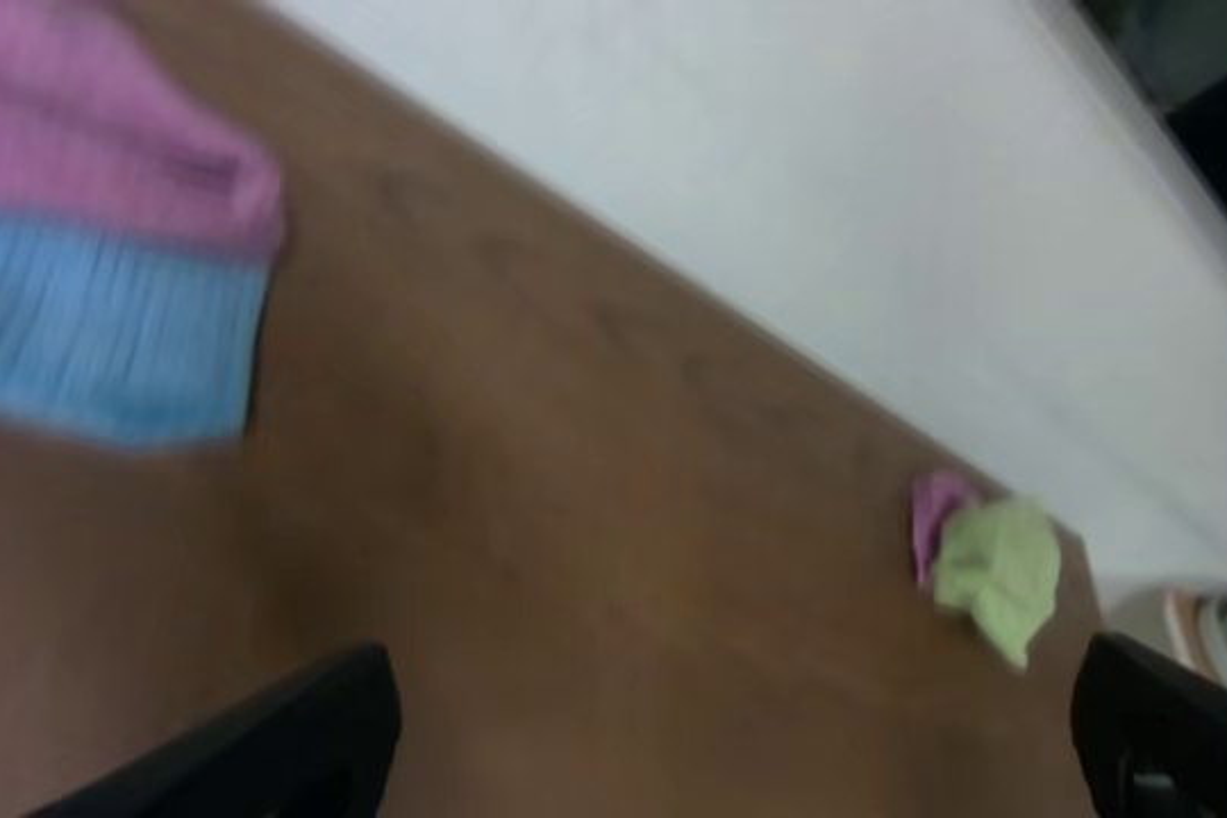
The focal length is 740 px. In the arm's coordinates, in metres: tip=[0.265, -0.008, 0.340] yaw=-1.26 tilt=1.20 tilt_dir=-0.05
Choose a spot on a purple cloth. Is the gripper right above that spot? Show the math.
Purple cloth: at (112, 155)
Spot straight below the gripper: below the picture
Offset right in the picture ≈ -0.137 m
Offset up in the picture ≈ 0.283 m
Picture right, in the arm's axes = (cos(yaw), sin(yaw)) = (cos(-1.26), sin(-1.26)) = (0.306, -0.952)
Picture up, in the arm's axes = (-sin(yaw), cos(yaw)) = (0.952, 0.306)
Move = offset right × picture right + offset up × picture up = -0.137 × (0.306, -0.952) + 0.283 × (0.952, 0.306) = (0.227, 0.217) m
Target = tip + move = (0.265, -0.008) + (0.227, 0.217) = (0.492, 0.209) m
Length of the move = √(0.227² + 0.217²) = 0.314 m
Lined up (within 0.02 m)? 0.314 ≥ 0.02, so no
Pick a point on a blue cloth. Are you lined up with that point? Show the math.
Blue cloth: at (121, 316)
Spot straight below the gripper: below the picture
Offset right in the picture ≈ -0.100 m
Offset up in the picture ≈ 0.202 m
Picture right, in the arm's axes = (cos(yaw), sin(yaw)) = (cos(-1.26), sin(-1.26)) = (0.306, -0.952)
Picture up, in the arm's axes = (-sin(yaw), cos(yaw)) = (0.952, 0.306)
Move = offset right × picture right + offset up × picture up = -0.100 × (0.306, -0.952) + 0.202 × (0.952, 0.306) = (0.162, 0.157) m
Target = tip + move = (0.265, -0.008) + (0.162, 0.157) = (0.427, 0.149) m
Length of the move = √(0.162² + 0.157²) = 0.226 m
Lined up (within 0.02 m)? 0.226 ≥ 0.02, so no
